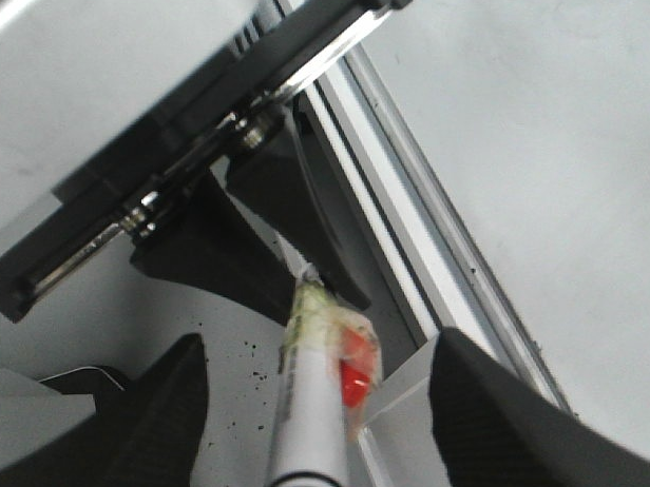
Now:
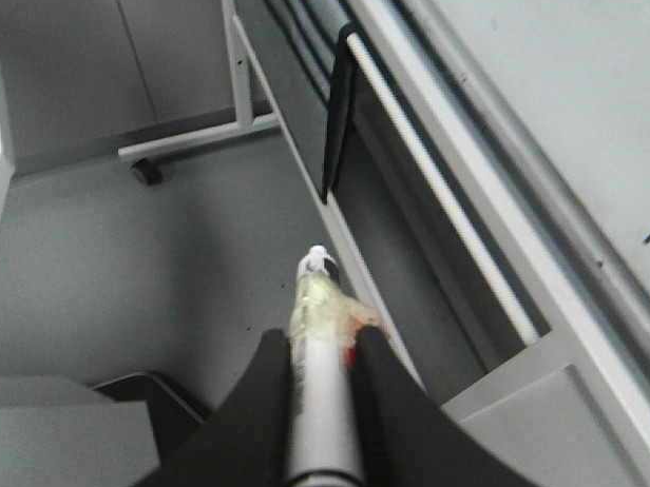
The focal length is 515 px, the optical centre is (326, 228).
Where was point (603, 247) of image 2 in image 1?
[475, 256]
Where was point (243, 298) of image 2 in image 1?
[195, 295]
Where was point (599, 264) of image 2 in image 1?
[473, 270]
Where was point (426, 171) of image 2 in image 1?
[352, 182]
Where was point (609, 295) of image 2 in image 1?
[480, 297]
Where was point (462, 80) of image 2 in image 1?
[375, 105]
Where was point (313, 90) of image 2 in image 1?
hidden
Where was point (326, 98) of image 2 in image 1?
hidden
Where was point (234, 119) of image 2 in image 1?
hidden
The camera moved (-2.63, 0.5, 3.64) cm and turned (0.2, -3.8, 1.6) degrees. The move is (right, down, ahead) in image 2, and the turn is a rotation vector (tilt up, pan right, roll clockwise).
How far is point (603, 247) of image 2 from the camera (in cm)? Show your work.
Same point in image 1: (475, 256)
Lens distortion: small
With the camera's turn undone = (475, 256) rotated by (-0.2, 3.8, -1.6) degrees = (514, 254)
Parallax in x = 514 - 603 = -89 px
Pixels from centre = 514 - 326 = 188 px
Depth = (focal length * move right - pixels from centre * move ahead) / parallax = (515 * (-2.63) - 188 * 3.64) / (-89) = (-1354.45 - 684.32) / (-89) = -2038.77 / (-89) = 22.9 cm
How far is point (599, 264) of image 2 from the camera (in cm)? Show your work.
Same point in image 1: (473, 270)
Lens distortion: small
With the camera's turn undone = (473, 270) rotated by (-0.2, 3.8, -1.6) degrees = (512, 268)
Parallax in x = 512 - 599 = -87 px
Pixels from centre = 512 - 326 = 186 px
Depth = (focal length * move right - pixels from centre * move ahead) / parallax = (515 * (-2.63) - 186 * 3.64) / (-87) = (-1354.45 - 677.04) / (-87) = -2031.49 / (-87) = 23.4 cm
